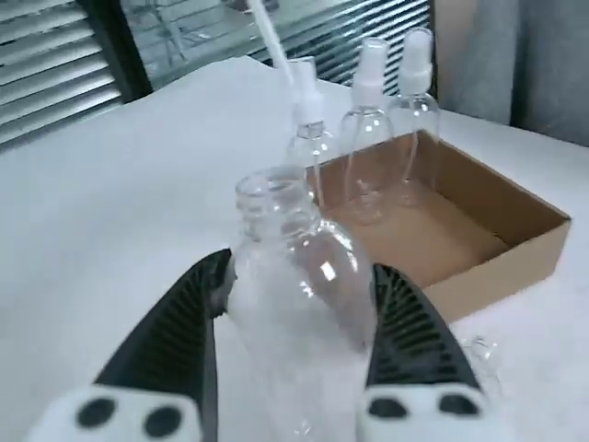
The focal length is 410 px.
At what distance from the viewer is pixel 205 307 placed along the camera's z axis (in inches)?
4.37

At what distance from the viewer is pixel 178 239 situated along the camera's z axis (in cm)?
37.8

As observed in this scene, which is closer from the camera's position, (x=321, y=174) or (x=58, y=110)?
(x=321, y=174)

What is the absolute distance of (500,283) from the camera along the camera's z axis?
273mm

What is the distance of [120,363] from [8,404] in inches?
9.91

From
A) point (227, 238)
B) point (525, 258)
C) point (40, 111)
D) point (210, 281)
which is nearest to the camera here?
point (210, 281)

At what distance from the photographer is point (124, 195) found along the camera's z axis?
447 mm

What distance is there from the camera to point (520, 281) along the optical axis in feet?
0.93

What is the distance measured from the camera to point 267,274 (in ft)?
0.40

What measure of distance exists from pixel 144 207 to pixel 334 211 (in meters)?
0.20

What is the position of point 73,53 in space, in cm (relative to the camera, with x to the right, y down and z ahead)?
(-34.7, -25.3, 62.8)

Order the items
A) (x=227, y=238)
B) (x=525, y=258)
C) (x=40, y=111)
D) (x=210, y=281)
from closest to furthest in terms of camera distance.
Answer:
1. (x=210, y=281)
2. (x=525, y=258)
3. (x=227, y=238)
4. (x=40, y=111)

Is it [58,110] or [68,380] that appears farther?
[58,110]

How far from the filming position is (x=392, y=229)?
0.36 meters

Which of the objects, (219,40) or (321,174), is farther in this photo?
(219,40)

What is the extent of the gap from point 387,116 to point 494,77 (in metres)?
0.20

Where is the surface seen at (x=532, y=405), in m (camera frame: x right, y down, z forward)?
(0.128, 0.103, 0.232)

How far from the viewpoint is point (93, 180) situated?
480 millimetres

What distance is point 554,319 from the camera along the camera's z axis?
0.894 feet

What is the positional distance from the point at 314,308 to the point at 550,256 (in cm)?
22.6

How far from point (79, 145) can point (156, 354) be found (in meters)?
0.56

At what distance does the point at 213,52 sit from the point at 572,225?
0.71 m

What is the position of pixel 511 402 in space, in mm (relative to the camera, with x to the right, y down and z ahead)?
(118, 102, 235)
